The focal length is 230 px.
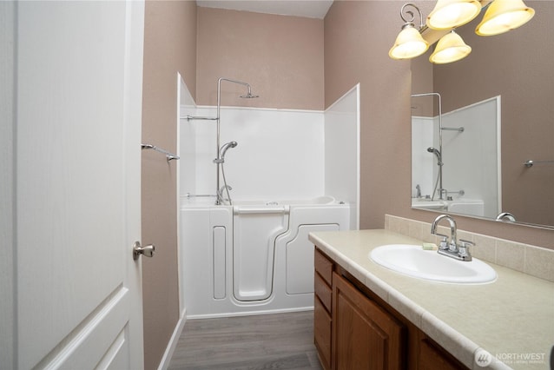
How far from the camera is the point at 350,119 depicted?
6.90 feet

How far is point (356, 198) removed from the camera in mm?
1987

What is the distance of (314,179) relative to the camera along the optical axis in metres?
2.83

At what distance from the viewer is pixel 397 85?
58.7 inches

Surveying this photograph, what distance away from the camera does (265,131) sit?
9.03ft

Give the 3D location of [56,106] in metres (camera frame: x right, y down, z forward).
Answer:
(-0.40, -0.14, 0.42)

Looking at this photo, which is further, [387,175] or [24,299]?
[387,175]

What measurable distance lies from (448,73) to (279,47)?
2050 mm

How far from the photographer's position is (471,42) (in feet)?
3.40

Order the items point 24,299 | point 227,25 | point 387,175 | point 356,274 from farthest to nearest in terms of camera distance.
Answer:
point 227,25, point 387,175, point 356,274, point 24,299

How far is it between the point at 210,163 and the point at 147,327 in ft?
5.71

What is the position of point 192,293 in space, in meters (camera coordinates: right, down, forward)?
(-0.73, 0.94, 2.01)

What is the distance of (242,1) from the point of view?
8.14 feet

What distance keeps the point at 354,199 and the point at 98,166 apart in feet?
6.06

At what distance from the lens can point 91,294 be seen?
515 mm

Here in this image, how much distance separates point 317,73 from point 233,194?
5.82 ft

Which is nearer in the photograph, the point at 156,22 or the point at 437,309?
the point at 437,309

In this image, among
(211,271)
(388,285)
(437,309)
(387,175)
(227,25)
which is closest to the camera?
(437,309)

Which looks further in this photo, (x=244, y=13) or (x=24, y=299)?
(x=244, y=13)

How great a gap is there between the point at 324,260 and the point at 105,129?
1.13 m

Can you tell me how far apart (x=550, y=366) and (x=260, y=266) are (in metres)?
1.87

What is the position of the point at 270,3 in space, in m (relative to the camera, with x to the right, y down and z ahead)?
(-0.07, -1.95, 2.50)

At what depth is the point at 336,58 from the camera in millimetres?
2421
